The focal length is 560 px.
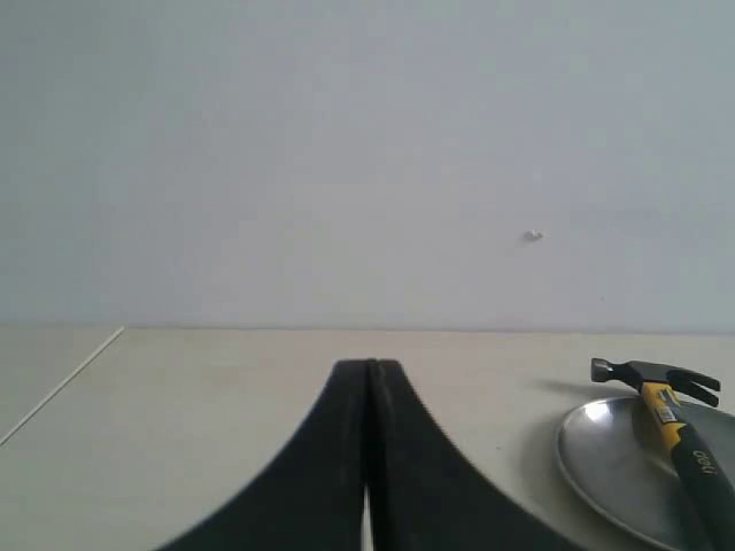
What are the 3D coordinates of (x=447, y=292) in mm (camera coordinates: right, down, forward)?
(100, 51, 686)

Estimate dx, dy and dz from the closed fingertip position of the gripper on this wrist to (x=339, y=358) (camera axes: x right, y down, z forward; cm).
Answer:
(-3.1, 9.1, 51.9)

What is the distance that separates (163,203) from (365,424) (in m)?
0.619

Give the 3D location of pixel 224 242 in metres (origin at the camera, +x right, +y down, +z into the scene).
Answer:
(-0.168, -0.008, 0.676)

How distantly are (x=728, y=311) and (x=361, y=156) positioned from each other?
0.471 metres

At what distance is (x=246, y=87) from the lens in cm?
60.7

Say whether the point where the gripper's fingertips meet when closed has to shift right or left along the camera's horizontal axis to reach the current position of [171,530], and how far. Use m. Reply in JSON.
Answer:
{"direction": "left", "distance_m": 0.138}

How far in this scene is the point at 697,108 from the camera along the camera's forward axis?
1.950ft

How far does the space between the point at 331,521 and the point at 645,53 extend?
2.071 ft

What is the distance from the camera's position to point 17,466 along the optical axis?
0.473m

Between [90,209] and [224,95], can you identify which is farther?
[90,209]

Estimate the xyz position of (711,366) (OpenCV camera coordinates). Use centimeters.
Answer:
(36.9, 12.5, 60.9)

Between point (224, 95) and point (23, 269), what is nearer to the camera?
point (224, 95)

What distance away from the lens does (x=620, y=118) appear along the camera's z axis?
602 mm

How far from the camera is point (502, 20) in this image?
571 mm

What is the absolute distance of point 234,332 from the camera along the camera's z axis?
0.709m

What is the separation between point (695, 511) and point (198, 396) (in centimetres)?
43.1

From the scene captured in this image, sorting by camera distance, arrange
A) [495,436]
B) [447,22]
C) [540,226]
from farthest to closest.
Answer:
[540,226], [447,22], [495,436]

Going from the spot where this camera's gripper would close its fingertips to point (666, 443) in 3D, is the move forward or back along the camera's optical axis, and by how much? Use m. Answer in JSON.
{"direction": "forward", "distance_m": 0.321}

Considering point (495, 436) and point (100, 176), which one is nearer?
point (495, 436)

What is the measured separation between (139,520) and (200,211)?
0.348 metres

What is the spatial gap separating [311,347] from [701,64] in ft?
1.680

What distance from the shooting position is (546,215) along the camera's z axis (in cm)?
64.5

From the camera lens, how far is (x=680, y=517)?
0.397m

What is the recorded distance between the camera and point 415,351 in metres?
0.651

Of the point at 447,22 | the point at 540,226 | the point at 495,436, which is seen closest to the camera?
the point at 495,436

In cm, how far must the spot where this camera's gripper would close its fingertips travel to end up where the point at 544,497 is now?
36.8
